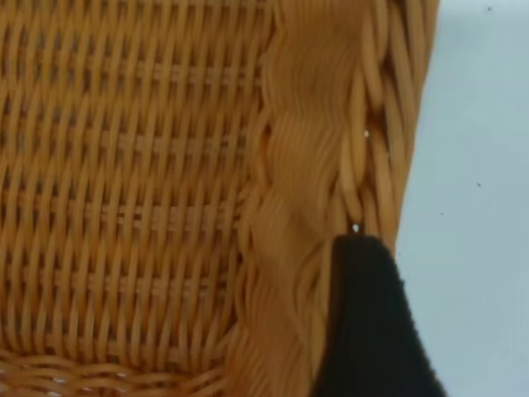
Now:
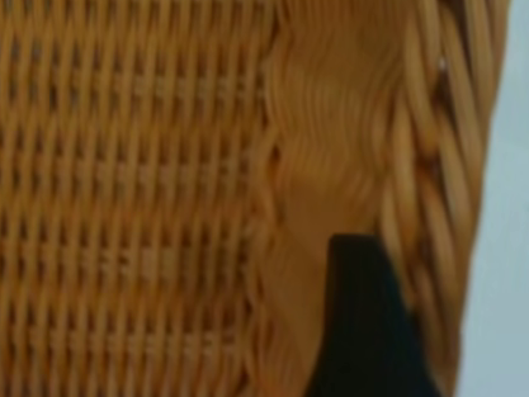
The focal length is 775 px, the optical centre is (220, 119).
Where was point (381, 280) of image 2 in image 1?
on the gripper
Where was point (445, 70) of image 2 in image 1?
[389, 48]
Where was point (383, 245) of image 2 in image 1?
on the gripper
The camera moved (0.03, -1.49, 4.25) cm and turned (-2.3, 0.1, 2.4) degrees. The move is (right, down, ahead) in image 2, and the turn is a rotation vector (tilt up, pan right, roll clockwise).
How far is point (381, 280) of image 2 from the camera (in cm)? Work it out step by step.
In image 1: it moves with the camera, so can't triangulate
Depth by eye ~ 10.3 cm
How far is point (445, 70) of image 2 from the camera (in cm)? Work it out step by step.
In image 1: (389, 48)
Lens distortion: small
With the camera's turn undone = (389, 48) rotated by (2.3, -0.1, -2.4) degrees = (385, 10)
Shift in x = 385 - 445 = -60 px
Pixels from centre = 385 - 220 = 165 px
Depth = (focal length * move right - pixels from centre * move ahead) / shift = (775 * 0.03 - 165 * 4.25) / (-60) = (23.25 - 701.25) / (-60) = -678 / (-60) = 11.3 cm
